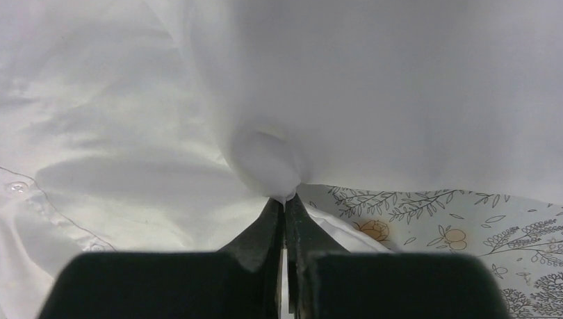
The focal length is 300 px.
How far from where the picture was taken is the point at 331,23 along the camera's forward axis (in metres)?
0.126

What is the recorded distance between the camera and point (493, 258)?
16.6 centimetres

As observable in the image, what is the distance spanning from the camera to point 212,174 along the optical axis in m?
0.184

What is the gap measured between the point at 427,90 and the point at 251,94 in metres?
0.082

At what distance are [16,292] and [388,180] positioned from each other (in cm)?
39.5

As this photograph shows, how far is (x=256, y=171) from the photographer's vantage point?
0.166 meters

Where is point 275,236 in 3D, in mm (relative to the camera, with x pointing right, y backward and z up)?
(-2, -91, -24)

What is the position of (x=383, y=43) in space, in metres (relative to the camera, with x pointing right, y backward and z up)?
(0.043, -0.125, 0.049)

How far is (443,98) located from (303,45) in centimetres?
6.6

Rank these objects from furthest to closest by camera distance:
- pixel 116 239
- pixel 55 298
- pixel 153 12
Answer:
pixel 116 239, pixel 153 12, pixel 55 298

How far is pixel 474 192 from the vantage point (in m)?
0.148

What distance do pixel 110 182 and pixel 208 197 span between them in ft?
0.245

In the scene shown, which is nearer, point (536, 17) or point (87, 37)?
point (536, 17)

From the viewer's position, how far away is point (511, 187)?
0.142 meters

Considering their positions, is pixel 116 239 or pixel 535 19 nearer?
pixel 535 19

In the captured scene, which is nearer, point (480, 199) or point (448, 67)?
point (448, 67)

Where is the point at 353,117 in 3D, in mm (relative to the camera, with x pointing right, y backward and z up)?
(35, -145, 20)

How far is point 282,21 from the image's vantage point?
13.0 cm

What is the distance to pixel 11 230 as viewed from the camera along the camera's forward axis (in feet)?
0.918

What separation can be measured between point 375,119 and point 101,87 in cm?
15.5

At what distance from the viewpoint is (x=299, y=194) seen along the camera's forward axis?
0.177 metres

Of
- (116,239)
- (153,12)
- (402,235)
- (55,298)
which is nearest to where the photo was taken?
(55,298)

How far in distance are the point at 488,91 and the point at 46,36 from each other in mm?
223
